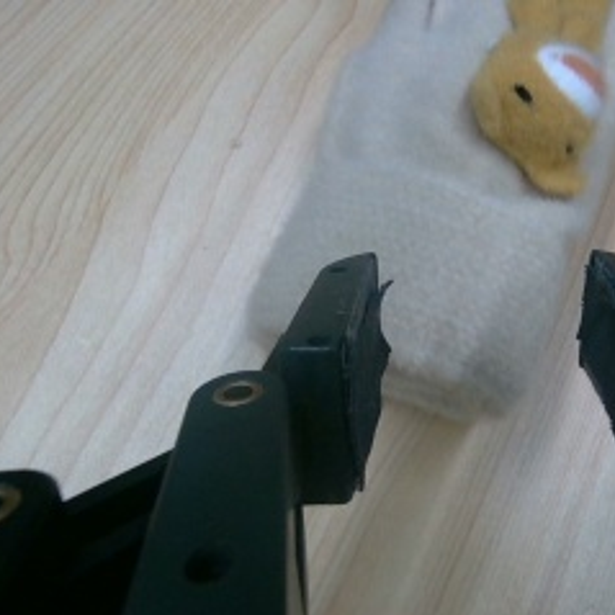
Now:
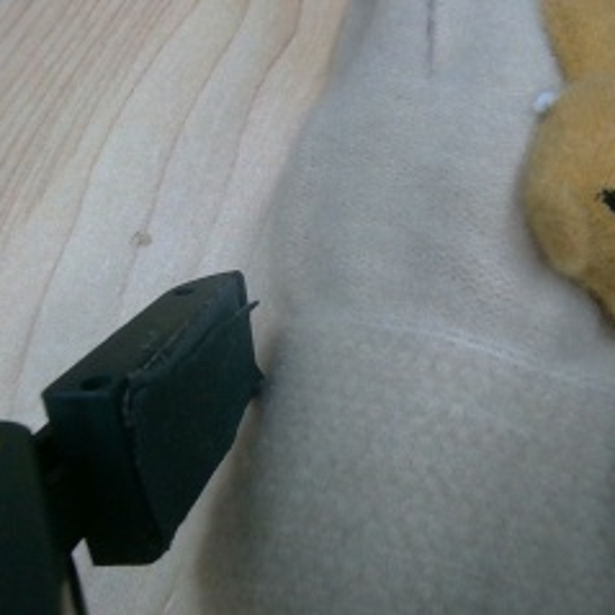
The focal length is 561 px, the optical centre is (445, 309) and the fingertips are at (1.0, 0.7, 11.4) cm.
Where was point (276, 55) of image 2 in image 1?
[336, 34]
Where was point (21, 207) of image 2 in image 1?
[163, 119]
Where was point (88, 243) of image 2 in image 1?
[202, 143]
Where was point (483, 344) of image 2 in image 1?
[438, 178]
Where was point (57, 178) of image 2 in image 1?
[187, 103]
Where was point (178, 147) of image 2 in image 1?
[265, 88]
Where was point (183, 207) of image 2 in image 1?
[265, 126]
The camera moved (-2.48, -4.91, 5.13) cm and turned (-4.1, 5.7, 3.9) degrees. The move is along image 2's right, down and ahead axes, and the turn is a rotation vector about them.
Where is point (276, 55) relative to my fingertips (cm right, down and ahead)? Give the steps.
In image 1: (336, 34)
Lens distortion: small
Corrected for the turn = (336, 34) rotated by (4.1, -5.7, -3.9) degrees = (250, -15)
Shift in y = -15 - 55 = -70 px
Pixels from centre = -15 - 309 = -324 px
Depth = (focal length · move down - pixels from centre · move ahead) / shift = (561 · (-4.91) - (-324) · 5.13) / (-70) = (-2754.51 - (-1662.12)) / (-70) = -1092.39 / (-70) = 15.6 cm
Right of the camera = (x - centre x) · depth / focal length = (276 - 445) · 15.6 / 561 = -4.7 cm
Down from the camera = (y - centre y) · depth / focal length = (55 - 309) · 15.6 / 561 = -7.1 cm
From the fingertips = (right, down, depth) - fingertips = (-4.7, -7.1, 15.6) - (1.0, 0.7, 11.4) = (-5.7, -7.8, 4.2) cm
Would closing now pinch that exact spot? no
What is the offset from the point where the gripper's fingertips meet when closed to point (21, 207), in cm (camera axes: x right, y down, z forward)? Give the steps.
In image 1: (163, 119)
Lens distortion: small
Corrected for the turn = (163, 119) rotated by (4.1, -5.7, -3.9) degrees = (65, 84)
Shift in y = 84 - 207 = -123 px
Pixels from centre = 84 - 309 = -225 px
Depth = (focal length · move down - pixels from centre · move ahead) / shift = (561 · (-4.91) - (-225) · 5.13) / (-123) = (-2754.51 - (-1154.25)) / (-123) = -1600.26 / (-123) = 13.0 cm
Right of the camera = (x - centre x) · depth / focal length = (21 - 445) · 13.0 / 561 = -9.8 cm
Down from the camera = (y - centre y) · depth / focal length = (207 - 309) · 13.0 / 561 = -2.4 cm
From the fingertips = (right, down, depth) - fingertips = (-9.8, -2.4, 13.0) - (1.0, 0.7, 11.4) = (-10.8, -3.1, 1.6) cm
Would closing now pinch that exact spot? no
